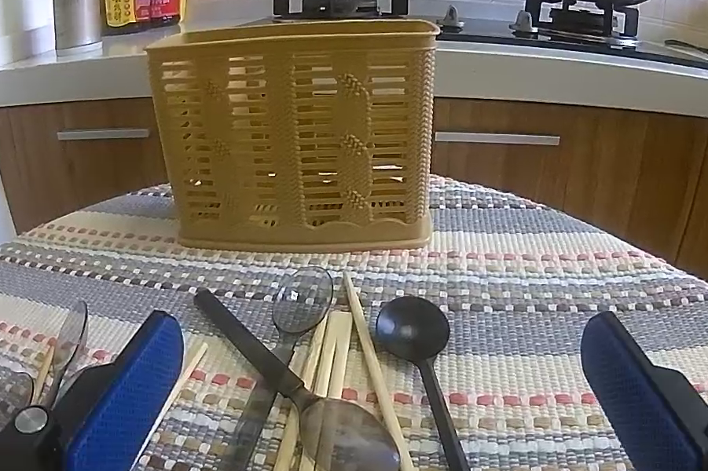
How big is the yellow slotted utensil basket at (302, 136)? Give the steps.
Actual span ~ 16.2 cm
Edges: (292, 19), (297, 252)
Span in pixels = sqrt((297 - 292)**2 + (252 - 19)**2) = 233 px
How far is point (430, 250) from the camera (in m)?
0.329
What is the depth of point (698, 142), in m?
0.530
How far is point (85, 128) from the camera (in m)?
0.521
